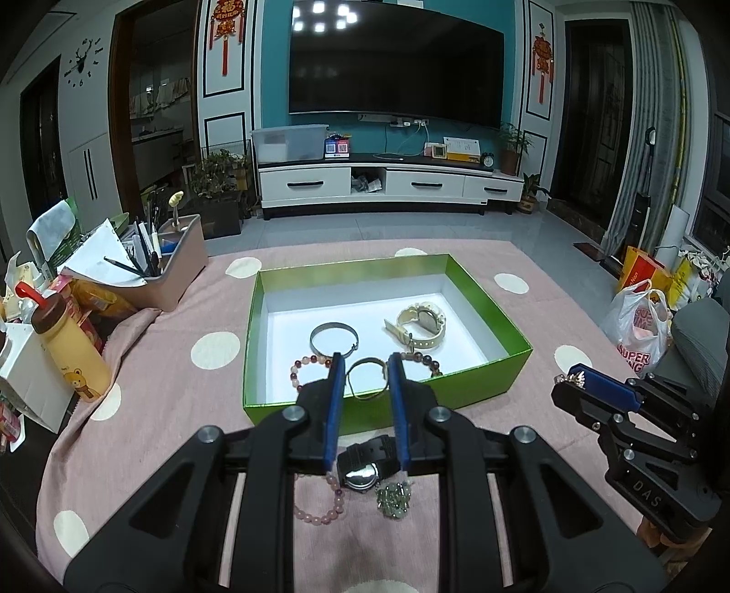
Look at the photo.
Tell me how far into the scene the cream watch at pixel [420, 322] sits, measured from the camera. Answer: 37.5 cm
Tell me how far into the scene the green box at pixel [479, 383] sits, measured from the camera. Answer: 24.8 cm
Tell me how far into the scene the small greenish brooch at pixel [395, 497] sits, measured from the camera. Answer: 18.8 cm
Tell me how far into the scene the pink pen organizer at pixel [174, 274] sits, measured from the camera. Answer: 38.4 cm
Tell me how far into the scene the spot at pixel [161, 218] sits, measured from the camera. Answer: 42.6 cm
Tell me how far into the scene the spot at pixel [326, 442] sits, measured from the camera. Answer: 7.2 cm
